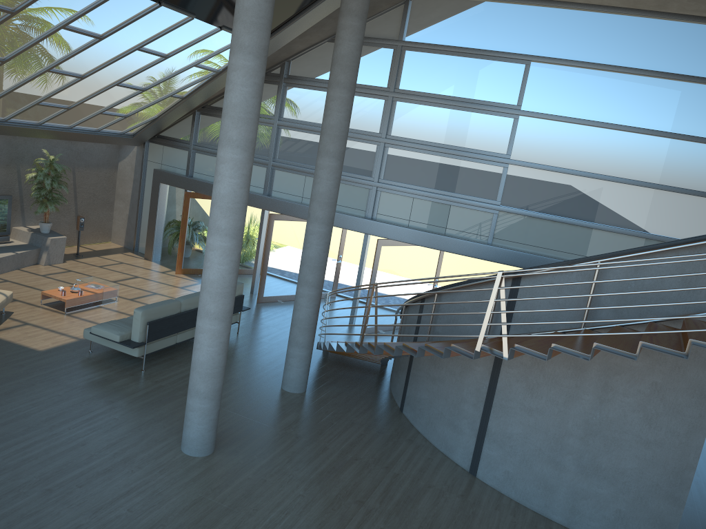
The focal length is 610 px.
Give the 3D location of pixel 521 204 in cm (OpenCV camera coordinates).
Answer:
(315, -113, 1144)

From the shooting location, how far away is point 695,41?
1035cm

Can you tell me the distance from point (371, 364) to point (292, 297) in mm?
3728

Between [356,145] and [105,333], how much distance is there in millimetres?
6196

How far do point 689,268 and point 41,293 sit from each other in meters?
10.7

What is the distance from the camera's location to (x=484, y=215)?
1167 centimetres

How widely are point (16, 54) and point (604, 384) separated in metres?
9.31

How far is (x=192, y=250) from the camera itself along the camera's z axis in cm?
1454

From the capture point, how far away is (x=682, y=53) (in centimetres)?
1041

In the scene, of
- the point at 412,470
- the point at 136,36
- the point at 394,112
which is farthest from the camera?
the point at 394,112

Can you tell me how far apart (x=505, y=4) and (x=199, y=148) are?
7.41 meters

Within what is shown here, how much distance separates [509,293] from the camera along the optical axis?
7.10 m

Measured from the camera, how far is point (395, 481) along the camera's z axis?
708 centimetres

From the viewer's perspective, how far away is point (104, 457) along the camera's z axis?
6.58 meters

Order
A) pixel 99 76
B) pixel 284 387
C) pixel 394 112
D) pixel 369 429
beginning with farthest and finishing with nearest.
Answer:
pixel 394 112 > pixel 99 76 > pixel 284 387 > pixel 369 429

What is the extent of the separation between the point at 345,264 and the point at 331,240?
470 cm

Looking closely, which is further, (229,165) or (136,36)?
(136,36)

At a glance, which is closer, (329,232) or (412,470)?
(412,470)

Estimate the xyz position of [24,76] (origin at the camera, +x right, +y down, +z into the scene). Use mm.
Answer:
(-5399, -3099, 10048)

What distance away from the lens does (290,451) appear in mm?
7346

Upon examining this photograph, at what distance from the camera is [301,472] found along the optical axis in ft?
22.7

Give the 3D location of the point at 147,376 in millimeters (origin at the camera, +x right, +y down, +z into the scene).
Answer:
(-2934, 1597, 8718)
